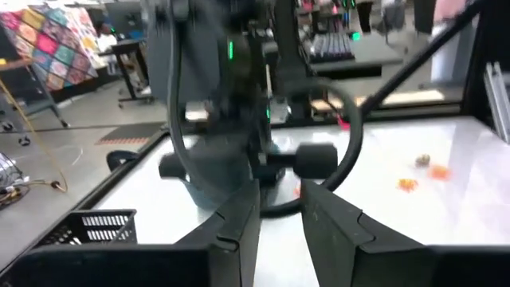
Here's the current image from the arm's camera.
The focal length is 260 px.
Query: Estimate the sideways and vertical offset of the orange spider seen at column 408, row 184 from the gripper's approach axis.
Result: 21.3 centimetres right and 12.9 centimetres down
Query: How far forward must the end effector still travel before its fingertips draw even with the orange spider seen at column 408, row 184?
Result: Approx. 24.3 centimetres
